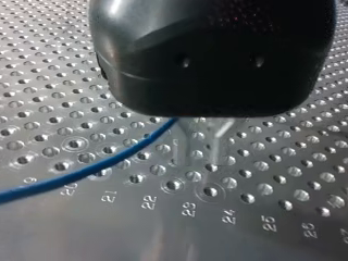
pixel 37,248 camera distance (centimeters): 13.3
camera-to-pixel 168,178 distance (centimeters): 17.8
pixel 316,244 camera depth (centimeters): 15.4
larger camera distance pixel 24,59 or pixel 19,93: pixel 24,59
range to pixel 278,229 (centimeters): 15.9
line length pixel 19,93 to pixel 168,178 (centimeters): 12.4
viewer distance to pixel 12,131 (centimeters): 19.4
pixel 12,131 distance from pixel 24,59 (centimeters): 10.2
